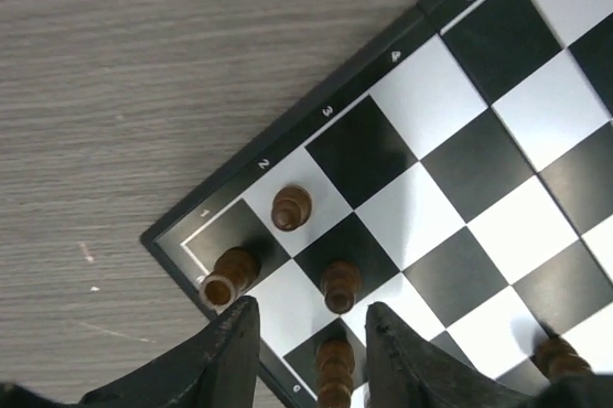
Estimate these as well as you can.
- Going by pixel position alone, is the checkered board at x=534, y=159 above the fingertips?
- yes
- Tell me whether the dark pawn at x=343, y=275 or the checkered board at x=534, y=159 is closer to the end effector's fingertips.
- the dark pawn
